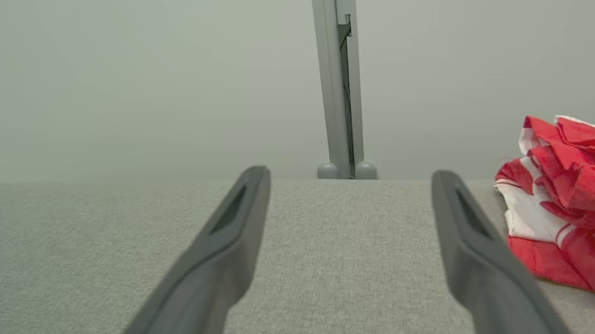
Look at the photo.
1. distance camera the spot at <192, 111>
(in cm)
Roughly 79.8cm from the viewpoint.
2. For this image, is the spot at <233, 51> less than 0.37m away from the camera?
no
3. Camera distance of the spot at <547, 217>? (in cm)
Depth: 30.3cm.
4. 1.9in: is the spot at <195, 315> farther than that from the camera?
yes
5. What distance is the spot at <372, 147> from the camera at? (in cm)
It's roughly 73.9cm from the lens.
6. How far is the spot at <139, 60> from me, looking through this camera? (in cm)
Somewhere near 77.8cm.
